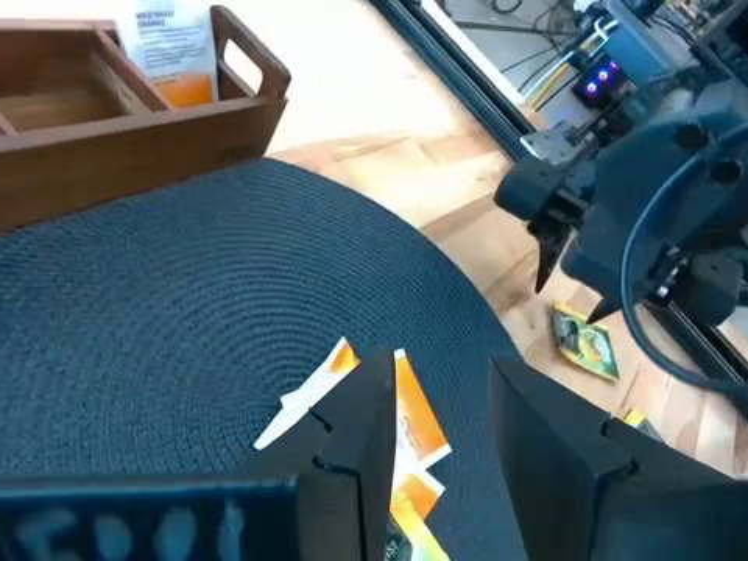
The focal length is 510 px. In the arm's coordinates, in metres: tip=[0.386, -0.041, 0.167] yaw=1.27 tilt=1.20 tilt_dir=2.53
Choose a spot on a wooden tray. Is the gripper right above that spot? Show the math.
Wooden tray: at (44, 133)
Where the gripper would land: (190, 544)
Offset right in the picture ≈ -0.118 m
Offset up in the picture ≈ 0.132 m
Picture right, in the arm's axes = (cos(yaw), sin(yaw)) = (cos(1.27), sin(1.27)) = (0.296, 0.955)
Picture up, in the arm's axes = (-sin(yaw), cos(yaw)) = (-0.955, 0.296)
Move = offset right * picture right + offset up * picture up = -0.118 * (0.296, 0.955) + 0.132 * (-0.955, 0.296) = (-0.161, -0.074) m
New position = tip + move = (0.386, -0.041) + (-0.161, -0.074) = (0.225, -0.115) m
Length of the move = sqrt((-0.161)^2 + (-0.074)^2) = 0.177 m
Lined up (within 0.02 m)? 0.177 >= 0.02, so no
